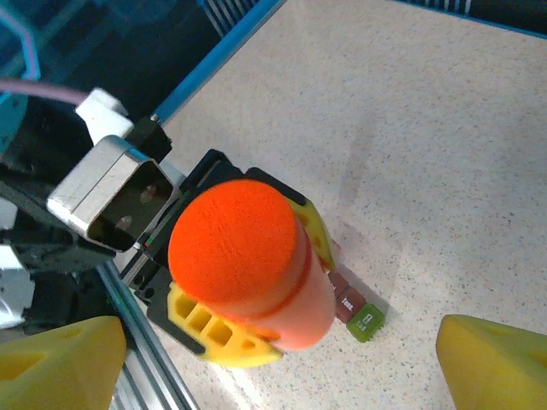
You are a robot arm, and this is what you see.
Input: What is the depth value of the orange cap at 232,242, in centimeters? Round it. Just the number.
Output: 12
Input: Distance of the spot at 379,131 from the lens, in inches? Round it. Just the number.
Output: 20
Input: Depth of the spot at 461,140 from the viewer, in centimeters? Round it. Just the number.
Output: 46
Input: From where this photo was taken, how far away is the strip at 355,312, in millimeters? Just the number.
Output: 394
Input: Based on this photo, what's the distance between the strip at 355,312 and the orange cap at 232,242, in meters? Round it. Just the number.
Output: 0.32
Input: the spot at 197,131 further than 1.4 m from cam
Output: No.
